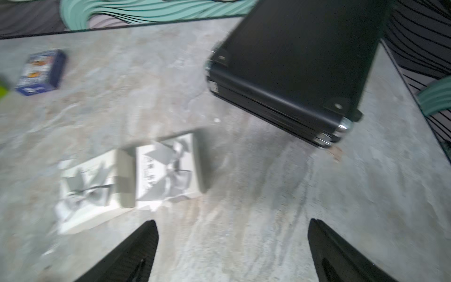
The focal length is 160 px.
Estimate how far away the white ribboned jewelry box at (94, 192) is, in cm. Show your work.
Physical span ≈ 7.5 cm
Opposite edges: (82, 163), (106, 220)
Span in the image = √((106 − 82)² + (220 − 163)²) = 62 px
Depth = focal length × physical span / span in the image = 160 × 7.5 / 62 = 19.4 cm
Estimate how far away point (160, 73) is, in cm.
30.7
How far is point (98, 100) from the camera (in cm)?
28.7
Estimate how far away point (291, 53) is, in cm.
22.7
